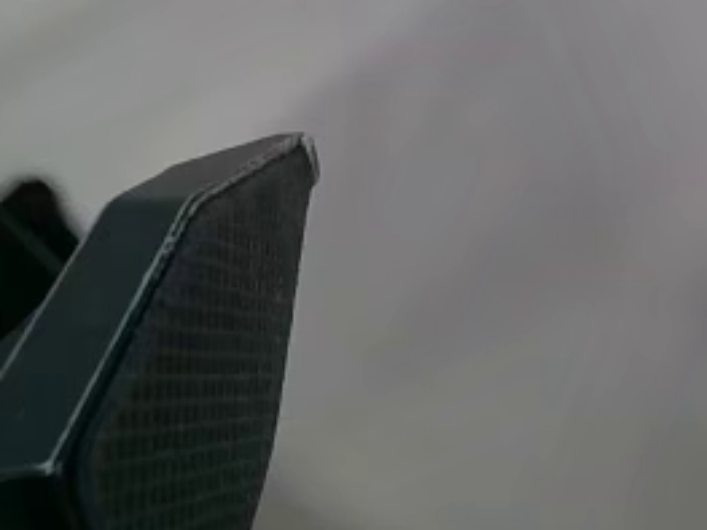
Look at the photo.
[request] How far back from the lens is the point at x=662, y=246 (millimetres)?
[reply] 130
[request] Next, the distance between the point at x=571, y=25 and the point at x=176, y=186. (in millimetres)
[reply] 88
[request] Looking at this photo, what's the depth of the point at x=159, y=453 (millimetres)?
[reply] 71
